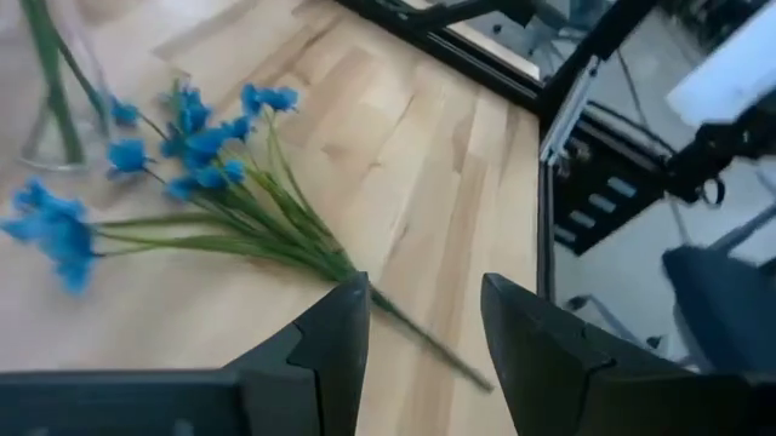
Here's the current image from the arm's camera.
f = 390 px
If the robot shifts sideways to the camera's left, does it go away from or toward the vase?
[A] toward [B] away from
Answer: A
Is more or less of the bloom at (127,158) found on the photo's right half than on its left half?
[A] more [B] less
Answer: B
